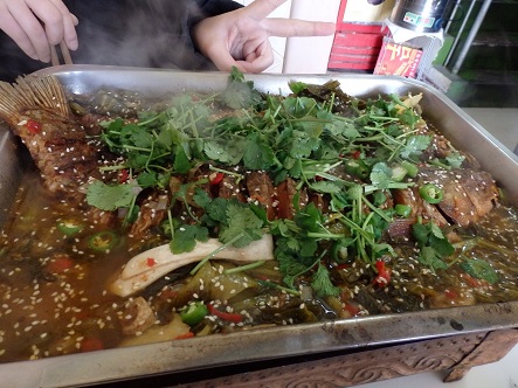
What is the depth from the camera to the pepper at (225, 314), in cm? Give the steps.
Edges: (207, 308), (242, 320)
Actual span across the line of sight ≈ 2.1 cm
Apparent span = √((242 − 207)² + (320 − 308)²) = 37 px
Focal length ≈ 370 px
Depth = focal length × actual span ÷ apparent span = 370 × 2.1 ÷ 37 = 21.0 cm
